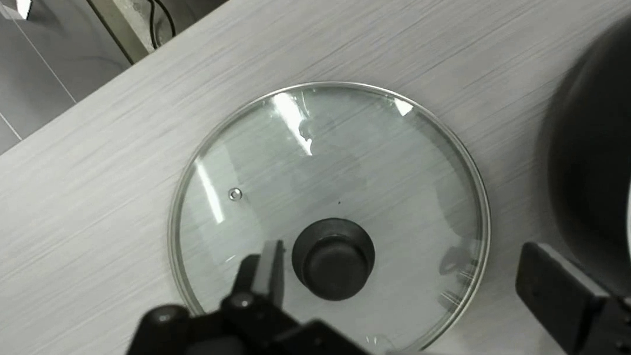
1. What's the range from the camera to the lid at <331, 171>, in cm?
The lid at <331, 171> sits about 33.4cm away.
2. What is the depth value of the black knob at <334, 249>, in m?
I'd say 0.280m.
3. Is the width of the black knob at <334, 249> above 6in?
no
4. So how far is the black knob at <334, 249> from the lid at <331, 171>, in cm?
It comes to 7.7cm.
